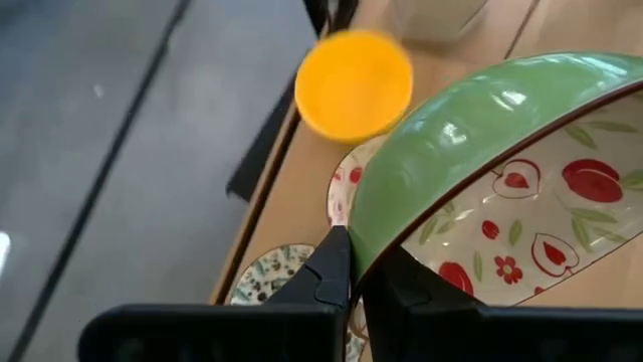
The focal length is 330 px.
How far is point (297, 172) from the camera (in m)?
0.395
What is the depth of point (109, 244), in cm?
149.4
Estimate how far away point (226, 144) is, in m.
1.482
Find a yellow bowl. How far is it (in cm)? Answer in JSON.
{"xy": [354, 83], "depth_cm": 35.4}
